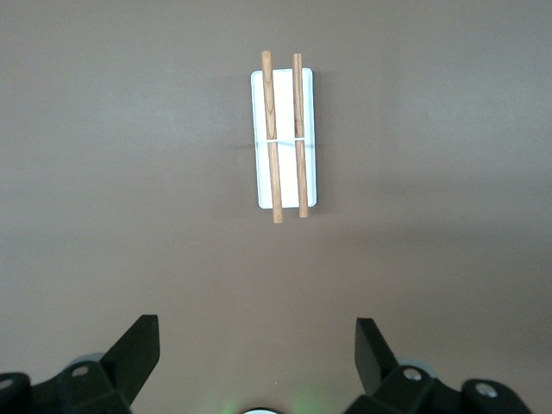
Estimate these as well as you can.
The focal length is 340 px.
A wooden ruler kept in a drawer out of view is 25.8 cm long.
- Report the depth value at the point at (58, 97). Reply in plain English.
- From where the picture was taken, the point at (58, 97) is about 23.6 inches away.
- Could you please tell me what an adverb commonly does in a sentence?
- An adverb commonly modifies a verb, an adjective or another adverb.
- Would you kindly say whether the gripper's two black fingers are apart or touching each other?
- Apart
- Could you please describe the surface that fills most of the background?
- A plain, greyish-beige surface
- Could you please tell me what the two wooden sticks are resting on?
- A white rectangular object
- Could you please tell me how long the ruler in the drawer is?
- The ruler in the drawer is 25.8 cm long.
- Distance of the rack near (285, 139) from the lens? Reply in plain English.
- The camera sees the rack near (285, 139) at a depth of 22.9 inches.
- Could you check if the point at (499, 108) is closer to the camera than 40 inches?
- yes
